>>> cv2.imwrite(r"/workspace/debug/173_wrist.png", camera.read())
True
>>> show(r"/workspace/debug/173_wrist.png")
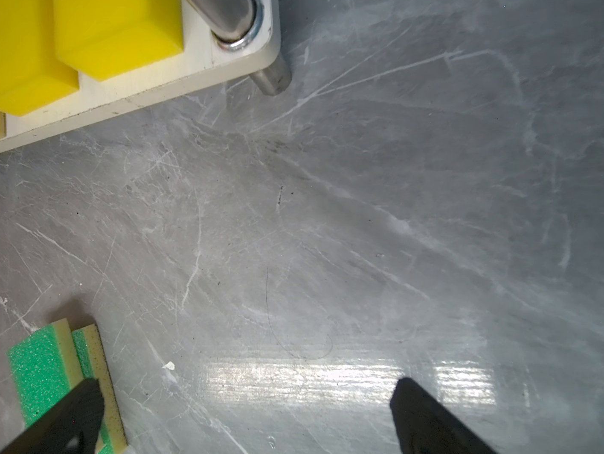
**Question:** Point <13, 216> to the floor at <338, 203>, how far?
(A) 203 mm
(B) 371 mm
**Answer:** B

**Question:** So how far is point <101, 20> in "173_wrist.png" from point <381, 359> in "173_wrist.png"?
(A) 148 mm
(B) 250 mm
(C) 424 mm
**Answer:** B

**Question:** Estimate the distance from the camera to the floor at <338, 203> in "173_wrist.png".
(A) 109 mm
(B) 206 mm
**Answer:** B

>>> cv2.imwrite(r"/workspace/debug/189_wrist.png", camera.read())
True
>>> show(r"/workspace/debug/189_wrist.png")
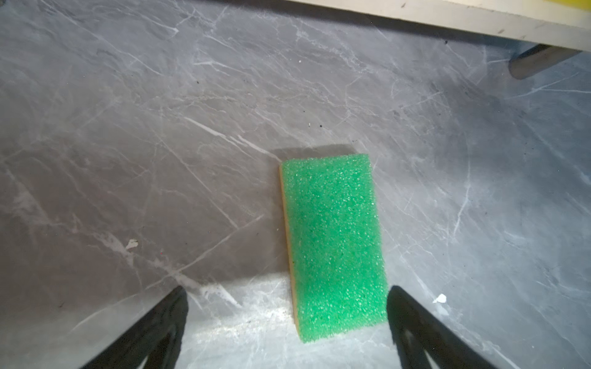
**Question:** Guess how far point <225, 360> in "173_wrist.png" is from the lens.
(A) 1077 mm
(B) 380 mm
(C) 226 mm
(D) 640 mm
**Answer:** C

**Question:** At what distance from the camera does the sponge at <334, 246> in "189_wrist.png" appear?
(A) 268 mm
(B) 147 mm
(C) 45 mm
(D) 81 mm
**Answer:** B

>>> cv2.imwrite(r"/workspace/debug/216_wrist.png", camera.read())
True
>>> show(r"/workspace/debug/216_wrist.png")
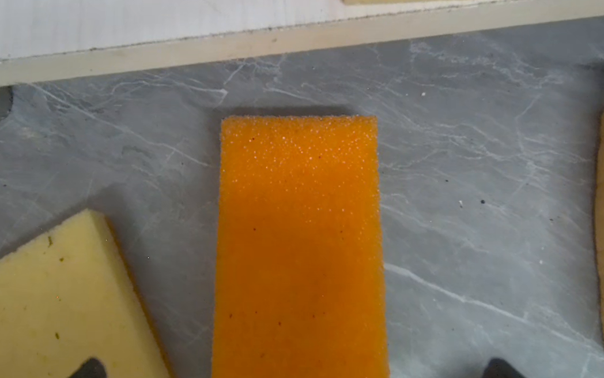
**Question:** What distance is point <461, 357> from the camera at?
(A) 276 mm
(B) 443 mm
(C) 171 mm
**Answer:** C

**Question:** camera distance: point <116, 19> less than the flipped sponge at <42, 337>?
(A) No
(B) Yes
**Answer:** B

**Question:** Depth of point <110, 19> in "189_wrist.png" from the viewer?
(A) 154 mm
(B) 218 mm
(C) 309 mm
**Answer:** A

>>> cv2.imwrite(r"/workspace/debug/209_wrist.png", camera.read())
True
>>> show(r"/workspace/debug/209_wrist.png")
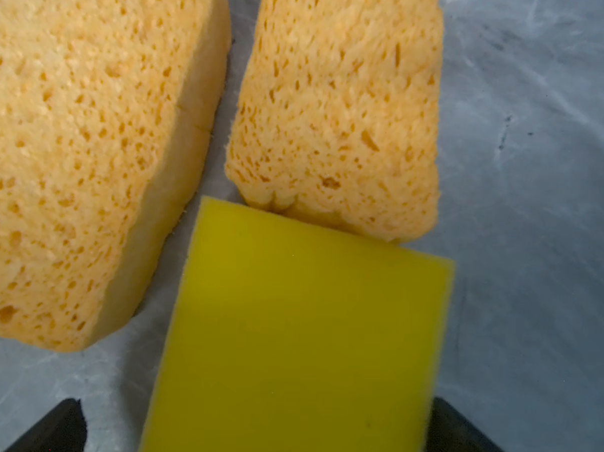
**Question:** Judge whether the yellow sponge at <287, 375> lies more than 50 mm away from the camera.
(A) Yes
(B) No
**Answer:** A

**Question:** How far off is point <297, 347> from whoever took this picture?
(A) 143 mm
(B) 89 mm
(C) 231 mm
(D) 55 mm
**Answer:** B

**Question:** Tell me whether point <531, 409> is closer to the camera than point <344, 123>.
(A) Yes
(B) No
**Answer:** B

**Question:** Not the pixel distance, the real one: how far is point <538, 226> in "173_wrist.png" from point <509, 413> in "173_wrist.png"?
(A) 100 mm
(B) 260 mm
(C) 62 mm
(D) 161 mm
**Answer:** A

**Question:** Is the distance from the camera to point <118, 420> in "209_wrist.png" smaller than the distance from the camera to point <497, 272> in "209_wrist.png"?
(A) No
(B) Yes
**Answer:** B

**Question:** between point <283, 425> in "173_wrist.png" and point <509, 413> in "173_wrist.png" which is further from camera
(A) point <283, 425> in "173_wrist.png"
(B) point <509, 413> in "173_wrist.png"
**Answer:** A

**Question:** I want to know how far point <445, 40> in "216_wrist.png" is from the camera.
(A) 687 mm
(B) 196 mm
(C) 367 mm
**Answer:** B

